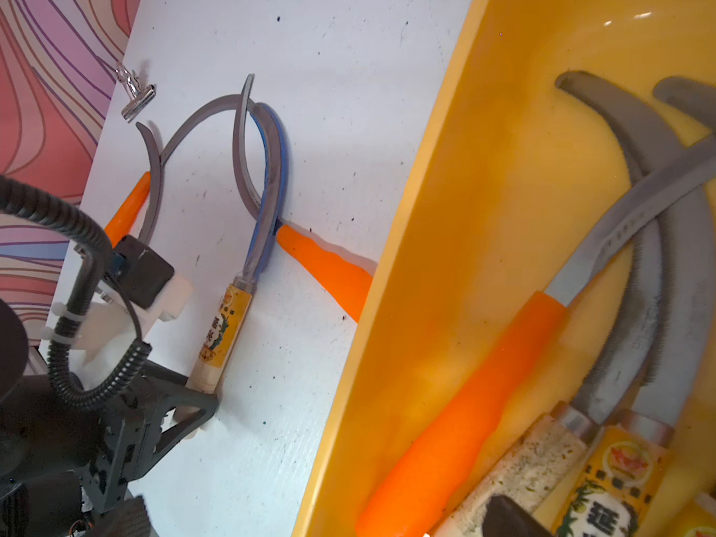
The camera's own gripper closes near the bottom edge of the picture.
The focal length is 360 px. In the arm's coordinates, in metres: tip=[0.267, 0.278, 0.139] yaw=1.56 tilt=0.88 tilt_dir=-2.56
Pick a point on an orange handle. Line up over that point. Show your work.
Orange handle: pixel (460, 438)
Where the gripper would land: (431, 467)
Error right in the image ≈ 0.014 m
Error up in the image ≈ 0.014 m
Image right, in the arm's axes = (cos(yaw), sin(yaw)) = (cos(1.56), sin(1.56)) = (0.011, 1.000)
Image up, in the arm's axes = (-sin(yaw), cos(yaw)) = (-1.000, 0.011)
Move = error right · image right + error up · image up = 0.014 · (0.011, 1.000) + 0.014 · (-1.000, 0.011) = (-0.014, 0.014) m
Target = tip + move = (0.267, 0.278) + (-0.014, 0.014) = (0.253, 0.292) m
Distance to move = √((-0.014)² + 0.014²) = 0.01980 m
Lined up to begin with (within 0.02 m)? 0.01980 < 0.02, so yes
